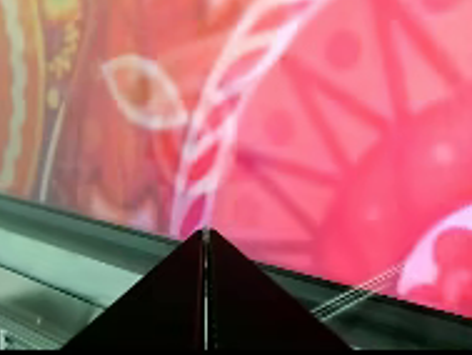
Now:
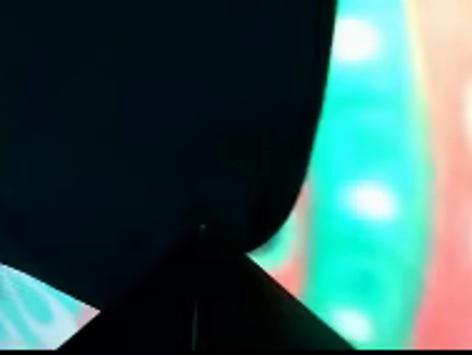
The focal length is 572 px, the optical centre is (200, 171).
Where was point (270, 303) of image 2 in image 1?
on the gripper
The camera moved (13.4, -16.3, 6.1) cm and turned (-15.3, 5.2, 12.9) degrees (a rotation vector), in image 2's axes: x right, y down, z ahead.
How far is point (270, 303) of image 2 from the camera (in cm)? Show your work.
In image 1: it moves with the camera, so can't triangulate
Depth ~ 14.1 cm
